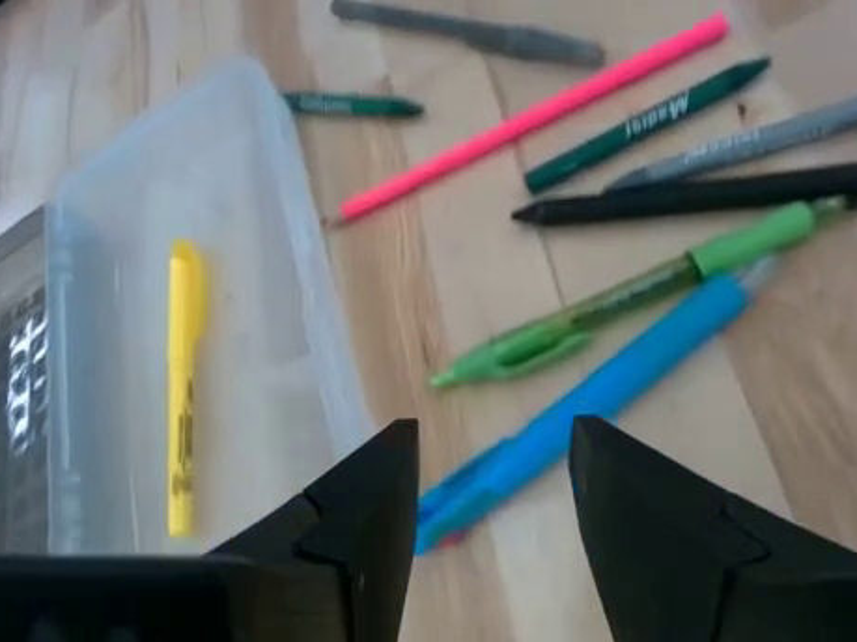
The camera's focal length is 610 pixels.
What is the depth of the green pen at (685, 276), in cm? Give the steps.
True size: about 13.8 cm
Edges: (442, 388), (845, 203)
Size in the image = sqrt((845 - 442)^2 + (388 - 203)^2) = 443 px
Distance from the camera = focal length * true size / size in the image = 610 * 13.8 / 443 = 19.0 cm
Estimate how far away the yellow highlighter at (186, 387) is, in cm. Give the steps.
True size: about 13.4 cm
Edges: (186, 241), (186, 534)
Size in the image = 534 - 241 = 293 px
Distance from the camera = focal length * true size / size in the image = 610 * 13.4 / 293 = 27.9 cm
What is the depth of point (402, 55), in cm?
27.8
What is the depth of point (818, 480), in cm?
16.4
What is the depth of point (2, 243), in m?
0.333
